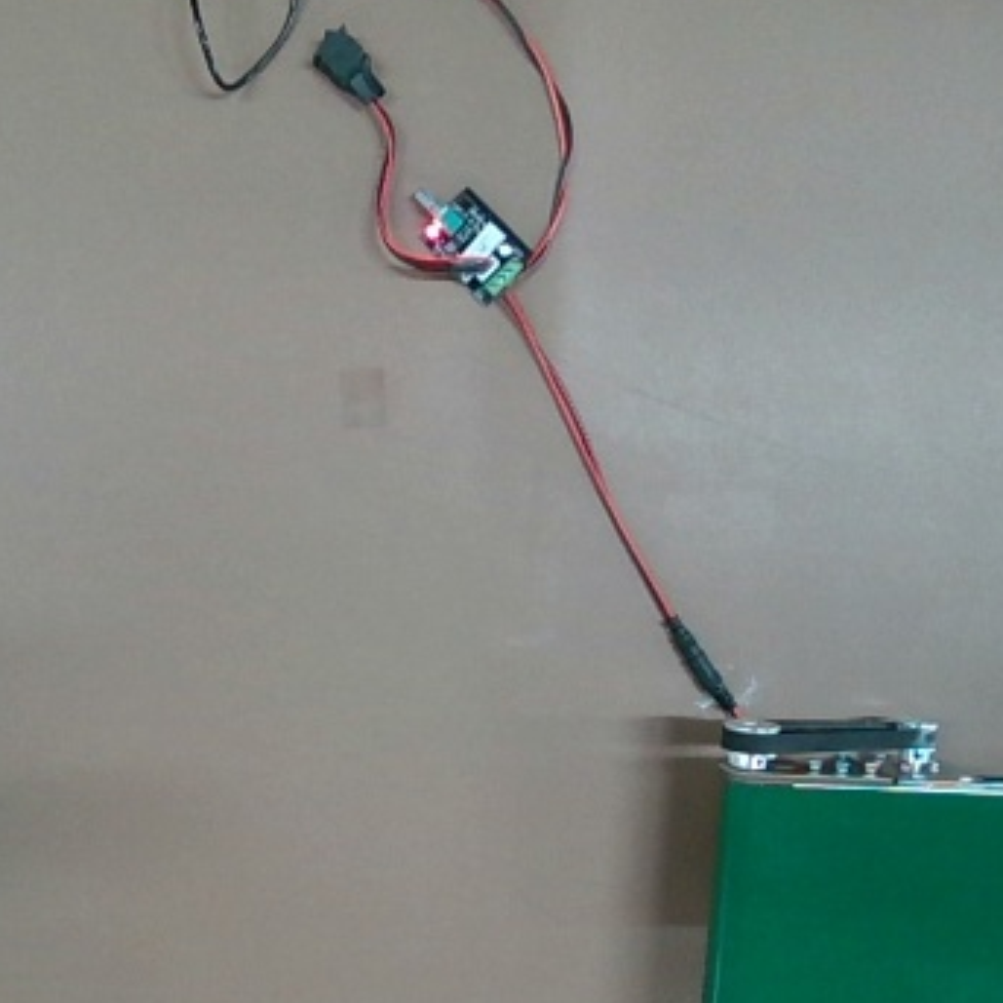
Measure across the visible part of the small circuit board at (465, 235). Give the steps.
Actual span ~ 6.3 cm
Edges: (422, 192), (511, 281)
Span in pixels = sqrt((511 - 422)**2 + (281 - 192)**2) = 126 px
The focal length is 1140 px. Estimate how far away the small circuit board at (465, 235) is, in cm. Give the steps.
Distance = focal length * actual span / span in pixels = 1140 * 6.3 / 126 = 57.0 cm
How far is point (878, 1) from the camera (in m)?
0.572
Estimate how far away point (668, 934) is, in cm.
62.9
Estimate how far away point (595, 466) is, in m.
0.594
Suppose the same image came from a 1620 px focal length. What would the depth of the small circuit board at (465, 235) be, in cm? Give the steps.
Distance = focal length * actual span / span in pixels = 1620 * 6.3 / 126 = 81.0 cm
